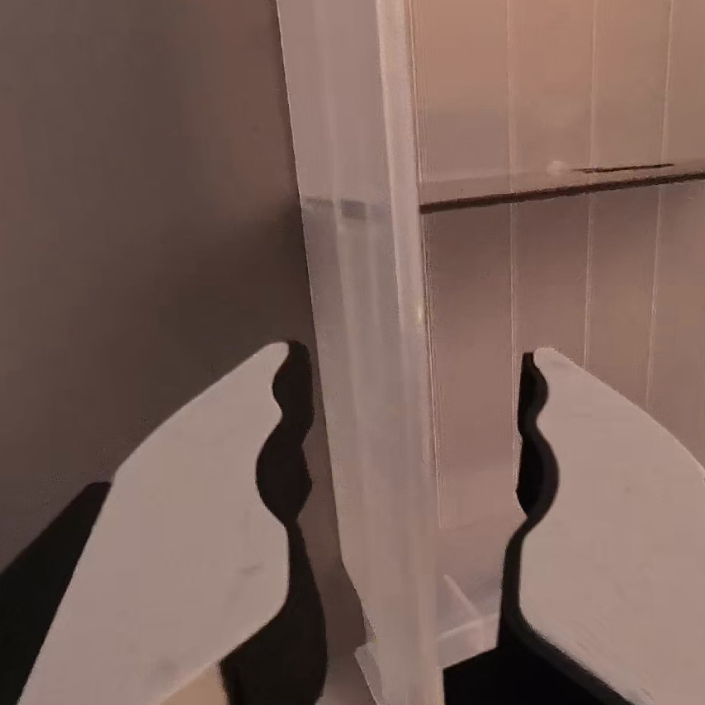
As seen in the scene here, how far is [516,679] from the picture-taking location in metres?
0.069

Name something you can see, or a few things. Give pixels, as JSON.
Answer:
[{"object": "empty clear plastic bin", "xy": [612, 35]}]

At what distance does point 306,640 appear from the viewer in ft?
0.251

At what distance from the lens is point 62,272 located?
19.3cm

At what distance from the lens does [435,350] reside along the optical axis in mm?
237

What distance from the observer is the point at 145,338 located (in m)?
0.204
